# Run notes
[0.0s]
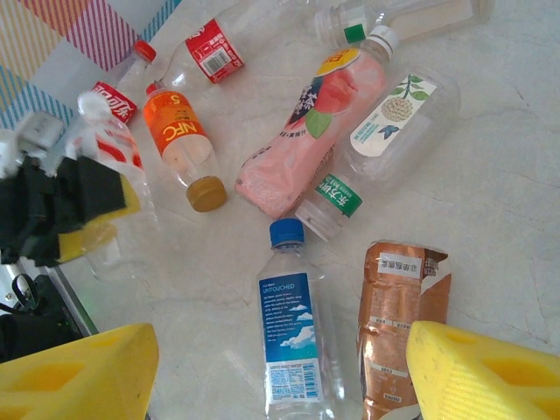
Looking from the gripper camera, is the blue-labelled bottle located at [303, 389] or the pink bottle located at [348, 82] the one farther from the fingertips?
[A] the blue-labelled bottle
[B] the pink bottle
B
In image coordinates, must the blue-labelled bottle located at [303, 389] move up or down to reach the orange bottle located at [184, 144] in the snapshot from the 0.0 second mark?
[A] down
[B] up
B
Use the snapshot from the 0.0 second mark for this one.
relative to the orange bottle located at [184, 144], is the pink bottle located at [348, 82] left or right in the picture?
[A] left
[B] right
B
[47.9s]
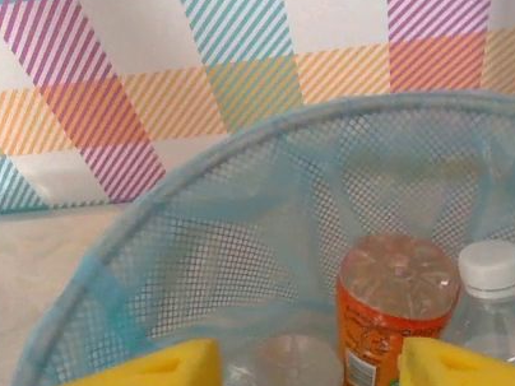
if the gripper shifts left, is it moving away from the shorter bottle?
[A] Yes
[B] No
A
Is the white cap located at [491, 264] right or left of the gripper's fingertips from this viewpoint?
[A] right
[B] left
A
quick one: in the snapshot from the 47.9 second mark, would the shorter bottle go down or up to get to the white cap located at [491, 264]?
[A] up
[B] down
A
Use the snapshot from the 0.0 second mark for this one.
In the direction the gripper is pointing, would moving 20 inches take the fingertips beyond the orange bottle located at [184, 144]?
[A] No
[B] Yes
B
